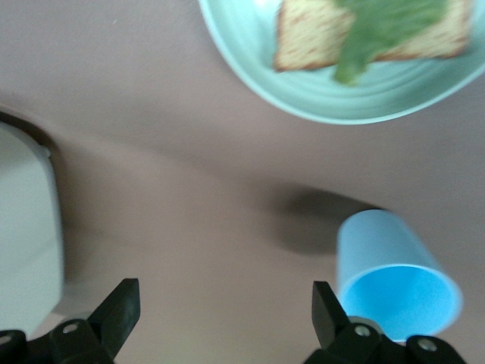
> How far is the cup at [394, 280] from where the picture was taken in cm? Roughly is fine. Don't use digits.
twenty-five centimetres
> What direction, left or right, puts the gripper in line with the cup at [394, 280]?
right
